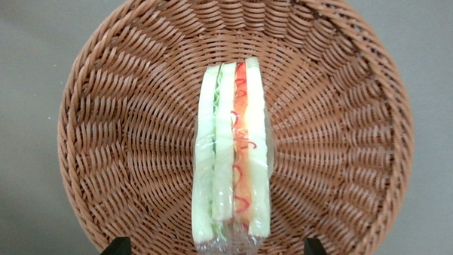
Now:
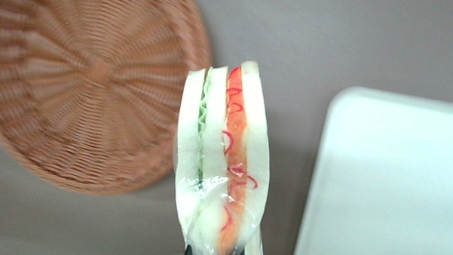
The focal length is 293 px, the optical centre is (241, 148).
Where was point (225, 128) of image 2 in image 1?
moved
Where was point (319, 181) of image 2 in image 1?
out of view
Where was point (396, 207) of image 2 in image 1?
out of view
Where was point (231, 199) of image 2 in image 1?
moved
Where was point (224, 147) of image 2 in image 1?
moved
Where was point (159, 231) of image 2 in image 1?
out of view
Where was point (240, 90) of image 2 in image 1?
moved
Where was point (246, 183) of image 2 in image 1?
moved
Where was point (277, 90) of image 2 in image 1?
[422, 236]
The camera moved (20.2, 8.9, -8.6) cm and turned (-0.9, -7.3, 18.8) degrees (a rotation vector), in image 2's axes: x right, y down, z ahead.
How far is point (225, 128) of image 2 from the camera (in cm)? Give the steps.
Match in image 1: it moved, so can't triangulate
Depth ≈ 16.6 cm
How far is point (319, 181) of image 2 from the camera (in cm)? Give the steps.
Match in image 1: out of view, so can't triangulate
Depth ≈ 38.0 cm
